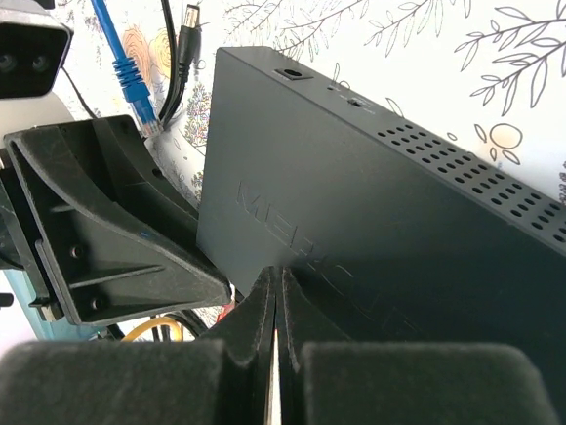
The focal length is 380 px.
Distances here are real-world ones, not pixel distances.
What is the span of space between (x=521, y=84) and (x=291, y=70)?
7.1 centimetres

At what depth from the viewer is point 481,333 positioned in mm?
98

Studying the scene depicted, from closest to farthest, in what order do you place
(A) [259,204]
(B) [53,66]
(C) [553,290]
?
(C) [553,290] < (A) [259,204] < (B) [53,66]

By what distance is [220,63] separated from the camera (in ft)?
0.461

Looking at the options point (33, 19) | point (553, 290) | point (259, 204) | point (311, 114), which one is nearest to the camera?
point (553, 290)

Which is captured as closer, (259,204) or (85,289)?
(259,204)

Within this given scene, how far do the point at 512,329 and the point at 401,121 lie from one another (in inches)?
2.60

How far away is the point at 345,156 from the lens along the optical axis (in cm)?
11.3

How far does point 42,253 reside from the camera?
0.185 metres

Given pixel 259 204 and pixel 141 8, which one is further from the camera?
pixel 141 8

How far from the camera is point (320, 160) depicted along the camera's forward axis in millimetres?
121

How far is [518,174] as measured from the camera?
0.105 metres

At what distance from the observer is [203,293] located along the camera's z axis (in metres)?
0.186

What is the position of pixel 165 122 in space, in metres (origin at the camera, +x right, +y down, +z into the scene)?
(-0.071, -0.054, 0.232)

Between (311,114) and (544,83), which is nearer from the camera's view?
(544,83)

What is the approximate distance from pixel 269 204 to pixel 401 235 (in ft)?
0.182

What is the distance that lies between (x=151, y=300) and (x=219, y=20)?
139mm

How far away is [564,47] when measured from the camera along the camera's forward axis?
3.58 inches

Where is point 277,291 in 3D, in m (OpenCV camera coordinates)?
(-0.002, 0.024, 0.116)

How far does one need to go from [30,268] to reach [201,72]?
0.131m

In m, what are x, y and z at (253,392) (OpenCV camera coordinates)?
(-0.004, 0.023, 0.049)

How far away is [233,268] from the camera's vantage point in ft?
0.588
